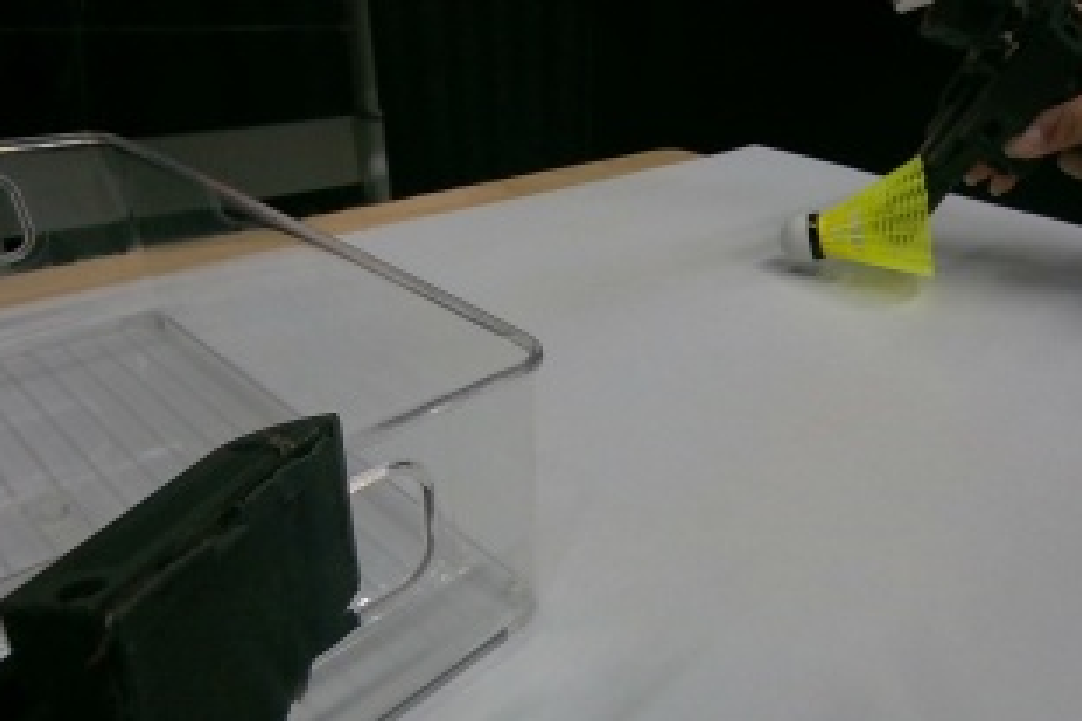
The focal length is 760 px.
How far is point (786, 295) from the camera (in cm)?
40.7
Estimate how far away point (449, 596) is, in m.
0.175
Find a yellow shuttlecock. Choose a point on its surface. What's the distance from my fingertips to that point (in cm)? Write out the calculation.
Where the fingertips would meet: at (719, 470), depth ≈ 11.4 cm
Yellow shuttlecock: at (870, 232), depth ≈ 41.4 cm
Forward = object depth − fingertip depth = 41.4 − 11.4 = 30.0 cm
Right of the fingertips ≈ 10.8 cm
Down from the fingertips ≈ -11.0 cm
Distance = √(forward² + right² + down²) = √(30.0² + 10.8² + (-11.0)²) = 33.7 cm
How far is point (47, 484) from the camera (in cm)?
23.5
